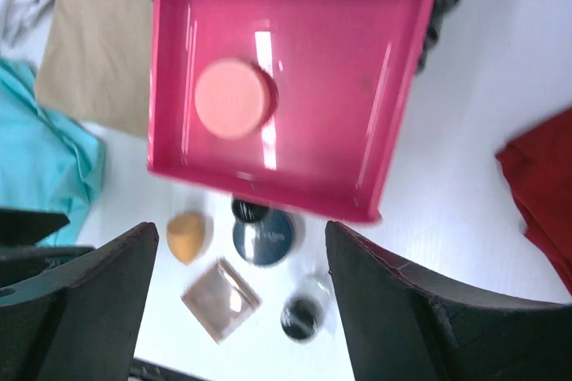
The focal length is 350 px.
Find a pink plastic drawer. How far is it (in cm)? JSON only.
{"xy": [334, 46], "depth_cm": 22.6}
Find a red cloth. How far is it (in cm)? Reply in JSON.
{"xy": [540, 158], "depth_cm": 27.7}
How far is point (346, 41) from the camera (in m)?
0.22
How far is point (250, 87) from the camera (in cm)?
24.3
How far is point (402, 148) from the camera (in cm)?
33.0
